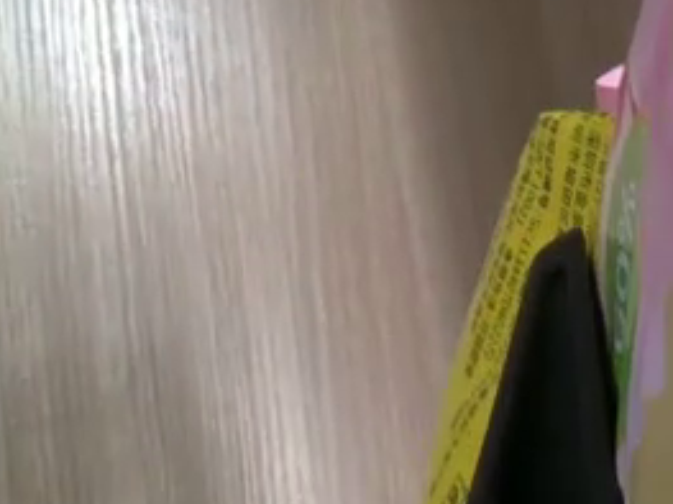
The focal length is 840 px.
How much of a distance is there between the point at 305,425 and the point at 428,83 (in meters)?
0.187

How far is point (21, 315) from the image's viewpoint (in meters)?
0.333

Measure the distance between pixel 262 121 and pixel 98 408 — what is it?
14.0 centimetres

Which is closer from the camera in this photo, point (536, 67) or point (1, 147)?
point (1, 147)

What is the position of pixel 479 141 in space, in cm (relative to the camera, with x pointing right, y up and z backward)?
(7.6, 5.9, -44.6)

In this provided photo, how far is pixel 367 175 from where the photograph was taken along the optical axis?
410 millimetres

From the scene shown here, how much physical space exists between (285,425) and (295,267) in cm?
6.9

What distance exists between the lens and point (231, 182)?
1.242ft

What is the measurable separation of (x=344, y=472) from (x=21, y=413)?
12.7 centimetres

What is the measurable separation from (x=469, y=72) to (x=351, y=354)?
0.559 ft

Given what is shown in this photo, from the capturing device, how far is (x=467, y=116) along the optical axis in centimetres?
44.6

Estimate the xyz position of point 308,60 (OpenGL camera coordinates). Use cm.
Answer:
(-1.1, 8.9, -40.9)

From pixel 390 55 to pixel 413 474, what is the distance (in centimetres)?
20.7

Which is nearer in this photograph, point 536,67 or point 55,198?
point 55,198

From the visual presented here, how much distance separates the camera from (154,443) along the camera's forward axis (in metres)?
0.342

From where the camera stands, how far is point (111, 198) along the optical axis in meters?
0.356

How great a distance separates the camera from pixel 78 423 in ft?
1.091

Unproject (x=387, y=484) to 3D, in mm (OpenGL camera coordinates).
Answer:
(23, -105, -378)

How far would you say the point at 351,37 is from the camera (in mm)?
424

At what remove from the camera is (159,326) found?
353 mm
